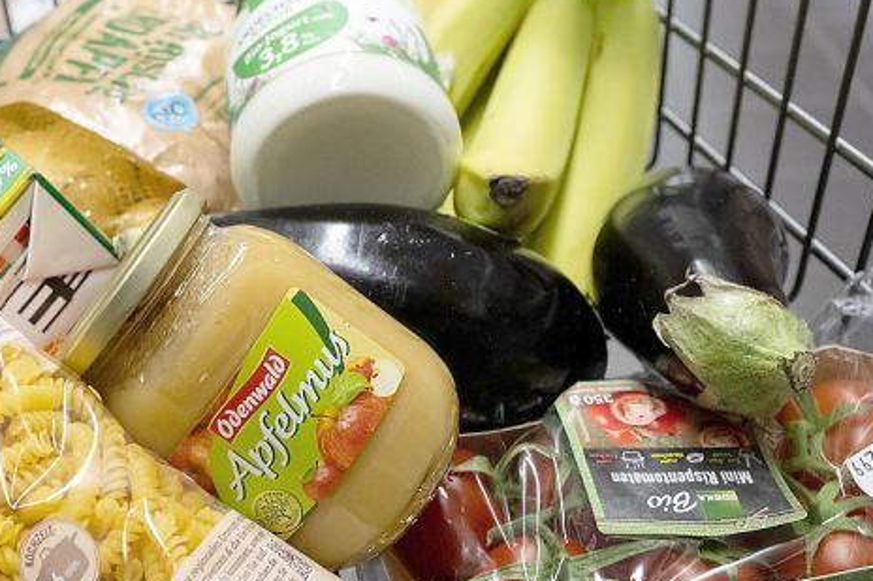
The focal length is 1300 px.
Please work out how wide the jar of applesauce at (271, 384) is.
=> 7.8 centimeters
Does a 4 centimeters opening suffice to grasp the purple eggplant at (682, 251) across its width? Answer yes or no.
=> No
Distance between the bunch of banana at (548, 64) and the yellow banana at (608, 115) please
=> 3.9 centimeters
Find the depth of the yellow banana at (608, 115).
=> 65.0 centimeters
